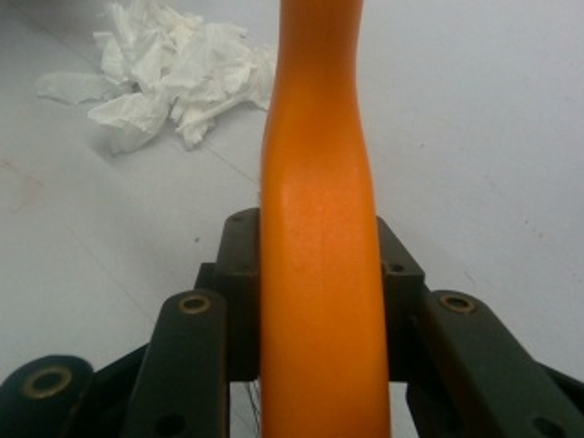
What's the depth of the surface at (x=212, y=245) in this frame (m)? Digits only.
0.211
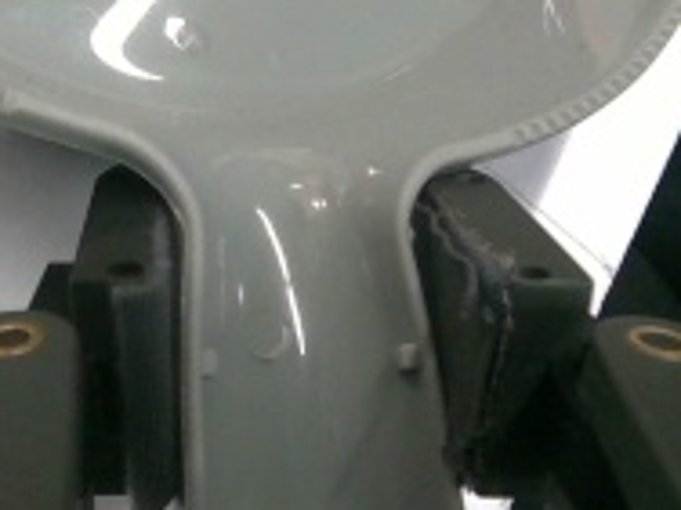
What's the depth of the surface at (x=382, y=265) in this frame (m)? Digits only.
0.097
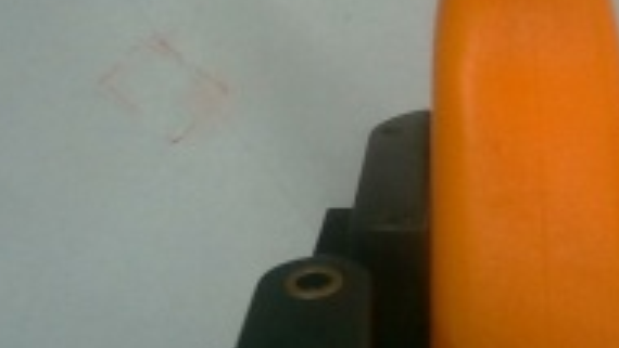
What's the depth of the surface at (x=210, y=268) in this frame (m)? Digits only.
0.203
